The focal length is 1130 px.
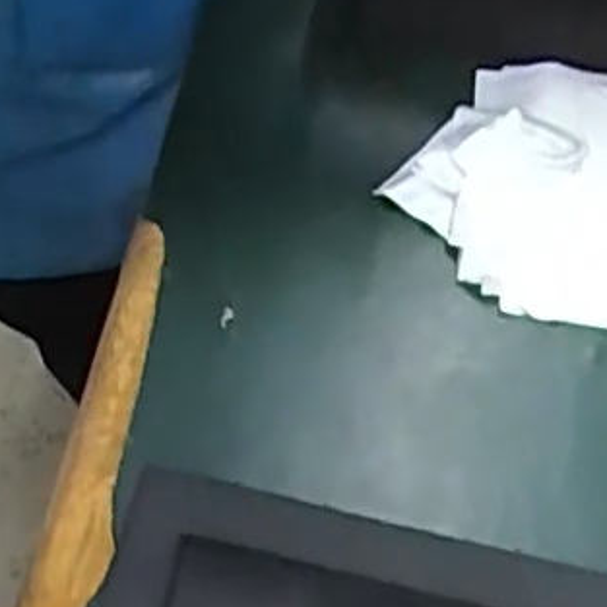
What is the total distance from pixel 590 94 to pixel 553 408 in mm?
134

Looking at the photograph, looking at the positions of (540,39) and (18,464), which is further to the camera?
(18,464)

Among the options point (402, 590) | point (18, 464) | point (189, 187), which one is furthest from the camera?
point (18, 464)

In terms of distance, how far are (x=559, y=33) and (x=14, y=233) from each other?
14.69 inches

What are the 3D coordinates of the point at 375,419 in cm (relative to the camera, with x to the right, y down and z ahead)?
(2.7, 4.3, 41.8)

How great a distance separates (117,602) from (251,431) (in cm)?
8.5

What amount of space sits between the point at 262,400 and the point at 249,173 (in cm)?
10.5

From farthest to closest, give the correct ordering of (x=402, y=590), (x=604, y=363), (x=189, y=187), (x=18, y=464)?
(x=18, y=464), (x=189, y=187), (x=604, y=363), (x=402, y=590)

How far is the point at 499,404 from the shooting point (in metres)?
0.417

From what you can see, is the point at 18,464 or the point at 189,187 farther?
the point at 18,464

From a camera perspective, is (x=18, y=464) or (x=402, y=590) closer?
(x=402, y=590)

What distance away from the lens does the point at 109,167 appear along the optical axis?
2.098ft

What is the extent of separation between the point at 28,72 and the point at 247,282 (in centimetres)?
18.7

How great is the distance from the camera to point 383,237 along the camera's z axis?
17.80 inches

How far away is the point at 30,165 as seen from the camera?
0.634 metres

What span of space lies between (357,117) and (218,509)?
0.633ft

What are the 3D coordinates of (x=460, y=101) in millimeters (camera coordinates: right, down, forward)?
(65, -83, 469)

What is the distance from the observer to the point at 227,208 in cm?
46.3

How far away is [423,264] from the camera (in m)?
0.446

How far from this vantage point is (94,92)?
0.565m

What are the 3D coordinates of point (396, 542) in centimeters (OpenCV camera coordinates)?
(3.0, 7.6, 36.0)

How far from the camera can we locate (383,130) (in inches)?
18.75

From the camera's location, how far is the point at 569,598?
1.162 feet
